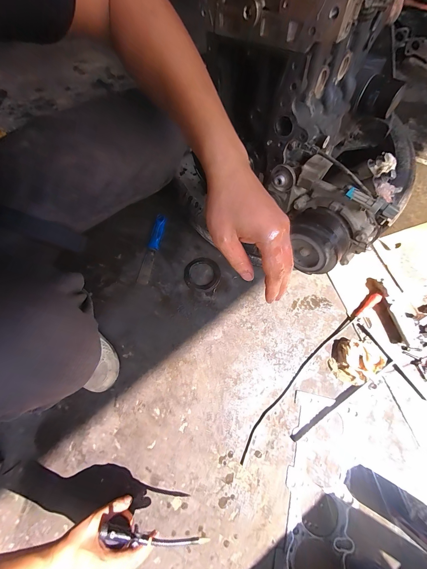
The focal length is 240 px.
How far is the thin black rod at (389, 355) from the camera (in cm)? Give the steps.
Opposite edges: (358, 321), (426, 398)
Real size ≈ 24.2 cm
Size in pixels = √((426 − 358)² + (398 − 321)²) = 103 px
Distance = focal length × real size ÷ size in pixels = 240 × 24.2 ÷ 103 = 56.4 cm
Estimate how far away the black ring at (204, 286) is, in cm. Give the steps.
Opposite edges: (183, 275), (221, 275)
Real size ≈ 10.1 cm
Size in pixels = 221 − 183 = 38 px
Distance = focal length × real size ÷ size in pixels = 240 × 10.1 ÷ 38 = 63.8 cm
